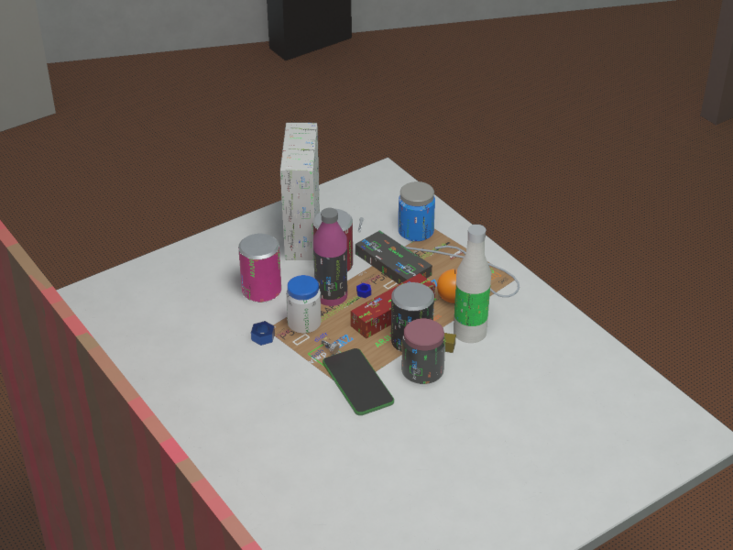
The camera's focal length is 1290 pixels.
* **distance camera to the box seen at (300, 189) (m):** 2.4
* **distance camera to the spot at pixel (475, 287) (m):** 2.2
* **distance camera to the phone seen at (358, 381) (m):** 2.2
